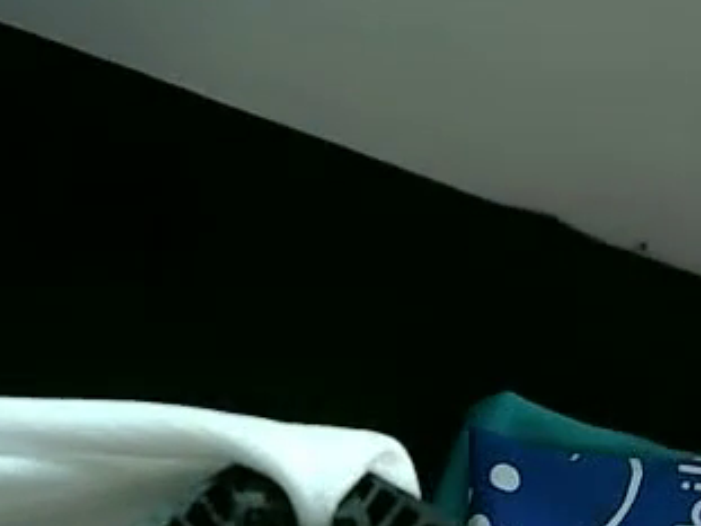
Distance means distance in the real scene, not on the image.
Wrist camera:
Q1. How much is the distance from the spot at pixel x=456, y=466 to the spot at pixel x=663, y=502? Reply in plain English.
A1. Somewhere around 74 mm.

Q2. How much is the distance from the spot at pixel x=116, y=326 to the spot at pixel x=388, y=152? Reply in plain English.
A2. Somewhere around 160 mm.

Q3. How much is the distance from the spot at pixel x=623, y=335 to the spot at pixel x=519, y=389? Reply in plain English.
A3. Somewhere around 63 mm.

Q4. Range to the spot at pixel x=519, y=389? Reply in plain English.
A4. 438 mm or so.

